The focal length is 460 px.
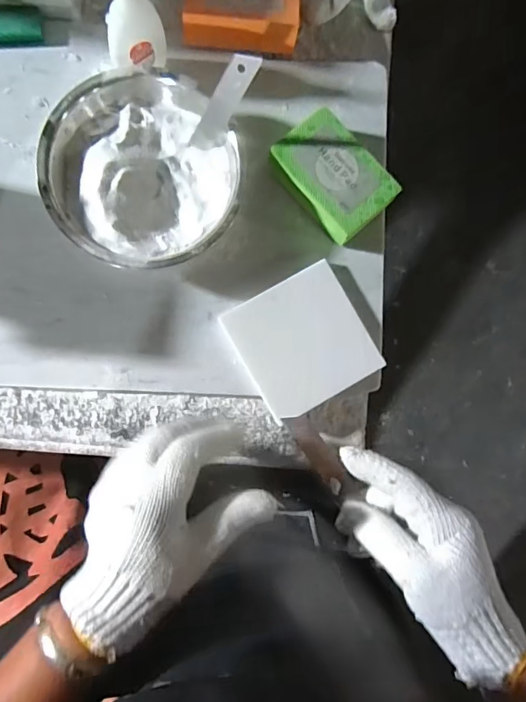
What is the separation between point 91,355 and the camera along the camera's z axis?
1.197ft

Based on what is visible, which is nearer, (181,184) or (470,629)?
(470,629)

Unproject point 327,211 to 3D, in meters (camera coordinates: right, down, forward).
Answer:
(0.050, -0.108, 0.358)

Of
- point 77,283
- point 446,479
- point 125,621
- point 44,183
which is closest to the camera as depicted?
point 125,621

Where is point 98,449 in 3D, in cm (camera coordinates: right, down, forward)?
(-13.7, 8.2, 37.3)

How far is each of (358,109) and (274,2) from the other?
0.105 metres

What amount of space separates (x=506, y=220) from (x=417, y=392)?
53.5 centimetres

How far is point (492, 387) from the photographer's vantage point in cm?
129.7

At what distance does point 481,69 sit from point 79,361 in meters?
1.490

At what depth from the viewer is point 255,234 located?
15.01 inches

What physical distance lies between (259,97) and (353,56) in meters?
0.103

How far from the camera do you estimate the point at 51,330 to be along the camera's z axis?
1.196ft

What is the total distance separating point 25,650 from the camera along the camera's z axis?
0.893 feet

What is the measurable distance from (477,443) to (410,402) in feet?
0.761

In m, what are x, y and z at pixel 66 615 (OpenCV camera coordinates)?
(-0.121, 0.162, 0.276)

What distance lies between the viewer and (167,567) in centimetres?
27.0

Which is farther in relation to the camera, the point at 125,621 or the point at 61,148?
the point at 61,148

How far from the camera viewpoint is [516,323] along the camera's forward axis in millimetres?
1320

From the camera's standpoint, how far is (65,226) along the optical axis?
328mm

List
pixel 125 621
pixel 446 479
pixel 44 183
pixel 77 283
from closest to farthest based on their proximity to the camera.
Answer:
pixel 125 621 < pixel 44 183 < pixel 77 283 < pixel 446 479

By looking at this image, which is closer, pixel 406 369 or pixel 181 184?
pixel 181 184

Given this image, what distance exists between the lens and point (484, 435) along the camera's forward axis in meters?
1.287

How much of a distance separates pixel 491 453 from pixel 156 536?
124.2 cm
